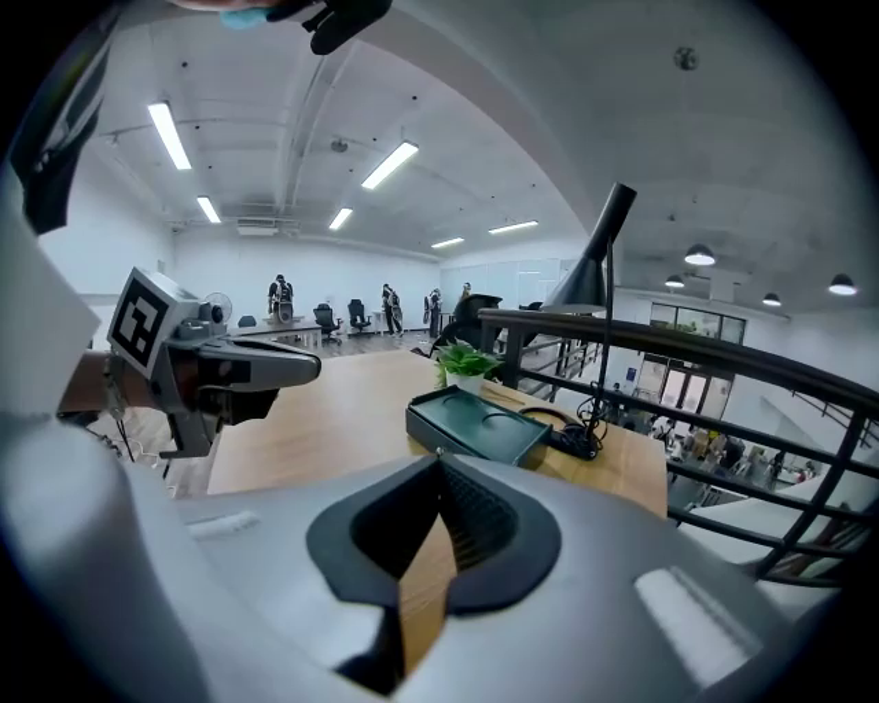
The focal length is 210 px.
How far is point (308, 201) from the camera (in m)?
3.714
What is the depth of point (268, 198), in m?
3.150
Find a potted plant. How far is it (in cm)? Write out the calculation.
Position in the image: (462, 367)
Edge pixels: (437, 361), (487, 372)
Apparent size = sqrt((487 - 437)^2 + (372 - 361)^2) = 51 px
Actual size: about 13.8 cm
Depth = focal length * actual size / apparent size = 210 * 13.8 / 51 = 56.8 cm
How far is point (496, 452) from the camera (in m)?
0.286
